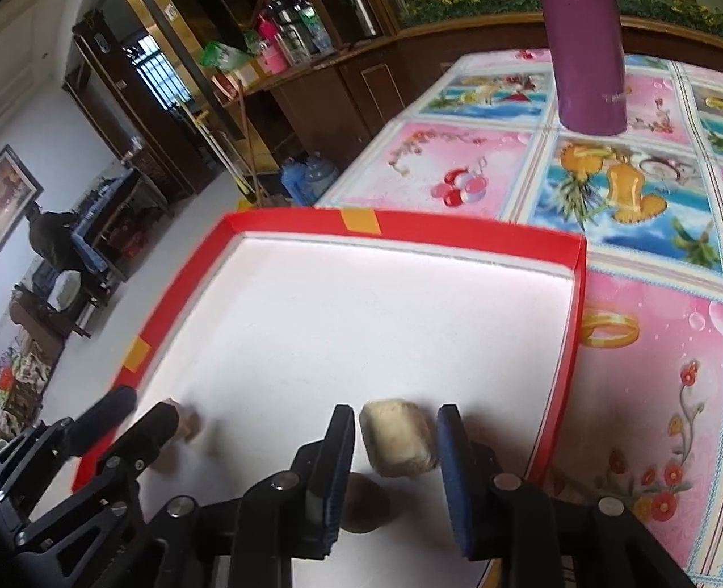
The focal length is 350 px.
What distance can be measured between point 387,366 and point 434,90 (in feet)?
1.113

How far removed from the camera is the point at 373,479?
12.5 cm

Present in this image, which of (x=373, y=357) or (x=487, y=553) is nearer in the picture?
(x=487, y=553)

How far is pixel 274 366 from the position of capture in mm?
181

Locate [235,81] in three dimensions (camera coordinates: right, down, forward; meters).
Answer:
(-0.643, -1.063, 1.424)

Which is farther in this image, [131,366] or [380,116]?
[380,116]

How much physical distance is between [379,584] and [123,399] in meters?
0.165

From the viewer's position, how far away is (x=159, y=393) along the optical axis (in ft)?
0.688

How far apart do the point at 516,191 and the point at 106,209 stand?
354.8 centimetres

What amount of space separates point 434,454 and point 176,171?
3.749 meters

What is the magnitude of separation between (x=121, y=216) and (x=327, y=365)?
4.225 metres

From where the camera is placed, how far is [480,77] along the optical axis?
13.52 inches

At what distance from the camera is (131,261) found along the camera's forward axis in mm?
3086

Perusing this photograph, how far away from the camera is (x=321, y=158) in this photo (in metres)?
1.428

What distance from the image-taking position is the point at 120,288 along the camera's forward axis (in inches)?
109.22

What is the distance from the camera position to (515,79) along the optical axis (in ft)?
1.035

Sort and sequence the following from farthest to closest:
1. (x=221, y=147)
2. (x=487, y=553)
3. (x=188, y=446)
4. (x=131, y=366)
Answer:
1. (x=221, y=147)
2. (x=131, y=366)
3. (x=188, y=446)
4. (x=487, y=553)

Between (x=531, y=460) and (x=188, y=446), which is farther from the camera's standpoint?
(x=188, y=446)

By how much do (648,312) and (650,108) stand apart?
0.250m

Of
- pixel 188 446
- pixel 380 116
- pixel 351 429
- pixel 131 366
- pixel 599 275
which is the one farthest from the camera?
pixel 380 116

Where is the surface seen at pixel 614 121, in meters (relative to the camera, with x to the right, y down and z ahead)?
(0.194, -0.144, 0.198)

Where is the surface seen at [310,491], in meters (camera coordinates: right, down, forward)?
(-0.013, 0.045, 0.071)

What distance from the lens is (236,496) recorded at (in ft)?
0.465
